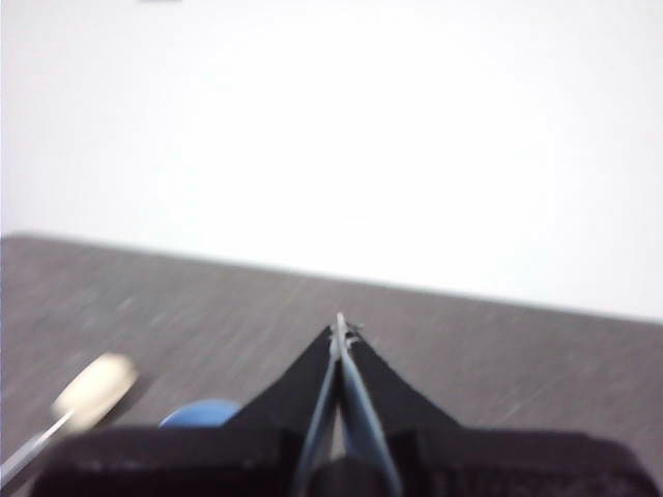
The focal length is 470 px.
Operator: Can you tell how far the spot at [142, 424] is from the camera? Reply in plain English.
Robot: Its depth is about 21.2 in.
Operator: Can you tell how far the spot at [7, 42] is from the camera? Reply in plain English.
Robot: Its depth is about 32.6 in.
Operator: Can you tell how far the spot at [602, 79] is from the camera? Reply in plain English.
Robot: Its depth is about 25.6 in.
